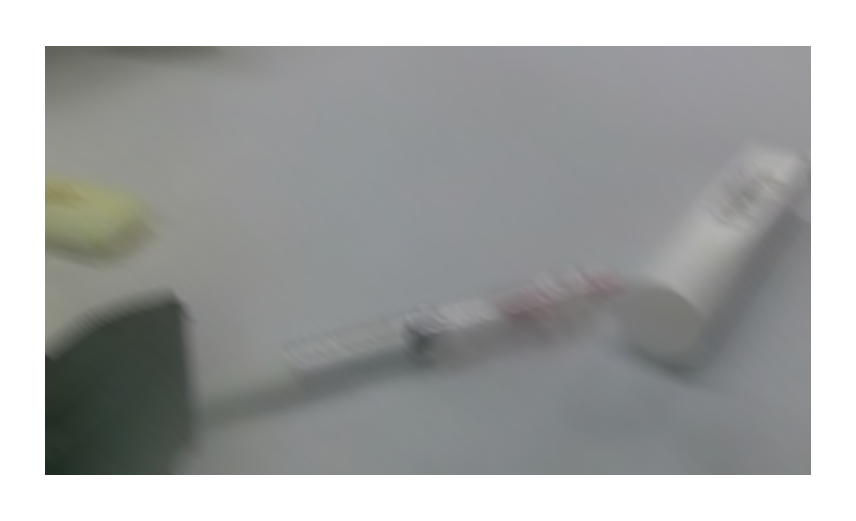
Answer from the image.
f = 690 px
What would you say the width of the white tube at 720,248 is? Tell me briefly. The estimated width of the white tube at 720,248 is 2.4 cm.
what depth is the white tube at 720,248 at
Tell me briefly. From where the picture was taken, the white tube at 720,248 is about 18.6 cm away.
